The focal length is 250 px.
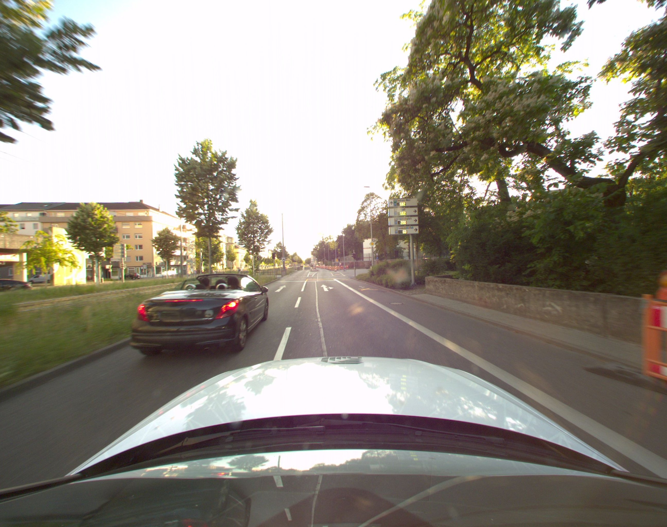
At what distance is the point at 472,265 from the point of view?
383 inches

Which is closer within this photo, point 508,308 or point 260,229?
point 508,308

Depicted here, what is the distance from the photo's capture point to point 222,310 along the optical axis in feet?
13.3

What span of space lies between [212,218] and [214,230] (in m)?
0.62

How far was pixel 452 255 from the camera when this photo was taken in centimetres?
1157

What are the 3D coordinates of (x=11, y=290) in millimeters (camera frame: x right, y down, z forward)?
(-18942, 1617, 14469)

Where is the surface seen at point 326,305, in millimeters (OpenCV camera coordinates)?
(-461, 1646, 9532)

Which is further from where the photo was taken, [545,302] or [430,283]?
[430,283]

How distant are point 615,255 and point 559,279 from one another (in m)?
2.19

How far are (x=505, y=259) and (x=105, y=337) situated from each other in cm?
1124

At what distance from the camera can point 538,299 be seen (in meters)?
5.92

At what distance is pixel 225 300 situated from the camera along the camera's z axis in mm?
4070

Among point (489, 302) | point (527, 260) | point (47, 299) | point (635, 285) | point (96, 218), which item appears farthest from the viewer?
point (96, 218)

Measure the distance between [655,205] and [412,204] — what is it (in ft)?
35.5

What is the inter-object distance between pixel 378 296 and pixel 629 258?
8.18m

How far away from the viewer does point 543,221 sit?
7.16 meters

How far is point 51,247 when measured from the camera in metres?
29.6

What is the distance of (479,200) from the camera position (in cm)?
1654

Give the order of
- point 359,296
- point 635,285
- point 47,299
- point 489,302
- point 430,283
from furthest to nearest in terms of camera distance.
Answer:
point 47,299, point 359,296, point 430,283, point 489,302, point 635,285

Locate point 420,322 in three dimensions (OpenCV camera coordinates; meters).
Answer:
(2.16, 1.56, 6.58)

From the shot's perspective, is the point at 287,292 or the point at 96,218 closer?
the point at 287,292

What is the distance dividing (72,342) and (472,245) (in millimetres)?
11367

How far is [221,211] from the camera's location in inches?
468
